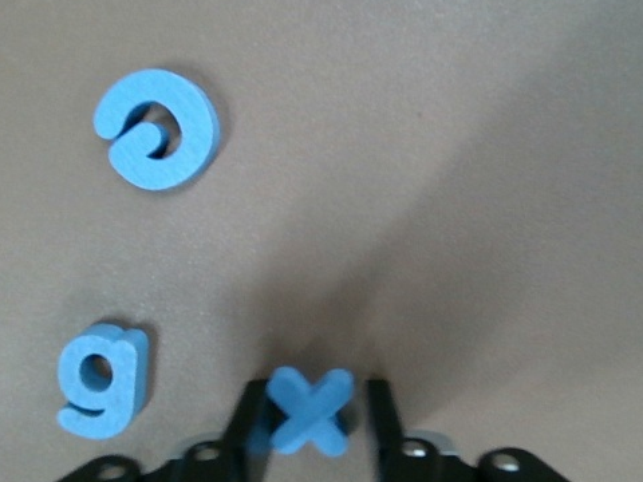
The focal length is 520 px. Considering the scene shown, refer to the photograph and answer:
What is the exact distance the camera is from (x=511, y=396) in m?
0.151

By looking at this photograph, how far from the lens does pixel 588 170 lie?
0.448 ft

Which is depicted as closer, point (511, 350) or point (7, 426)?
point (511, 350)

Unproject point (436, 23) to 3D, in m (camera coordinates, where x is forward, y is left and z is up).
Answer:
(0.134, -0.030, 0.058)

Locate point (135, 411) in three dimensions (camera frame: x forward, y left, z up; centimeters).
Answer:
(15.8, 5.5, -5.1)

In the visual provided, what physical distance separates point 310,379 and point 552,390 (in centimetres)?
7.1

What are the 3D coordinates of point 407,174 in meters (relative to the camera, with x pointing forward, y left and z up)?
(0.142, -0.024, 0.018)

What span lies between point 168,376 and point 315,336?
0.154 feet

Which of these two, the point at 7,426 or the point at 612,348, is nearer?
the point at 612,348

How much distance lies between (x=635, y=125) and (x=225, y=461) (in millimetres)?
134

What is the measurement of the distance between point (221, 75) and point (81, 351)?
0.088 metres

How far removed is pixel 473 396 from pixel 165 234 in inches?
4.00

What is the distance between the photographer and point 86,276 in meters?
0.157

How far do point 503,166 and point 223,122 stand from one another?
0.078m

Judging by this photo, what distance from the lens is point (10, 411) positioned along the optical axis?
0.168 metres

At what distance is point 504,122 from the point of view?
5.38 inches

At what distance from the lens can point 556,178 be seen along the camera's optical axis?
5.43 inches

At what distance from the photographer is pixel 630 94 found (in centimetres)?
13.2

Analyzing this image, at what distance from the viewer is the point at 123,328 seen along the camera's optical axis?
0.522 feet

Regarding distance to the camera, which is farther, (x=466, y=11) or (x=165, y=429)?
(x=165, y=429)

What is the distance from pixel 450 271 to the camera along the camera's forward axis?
0.478 ft
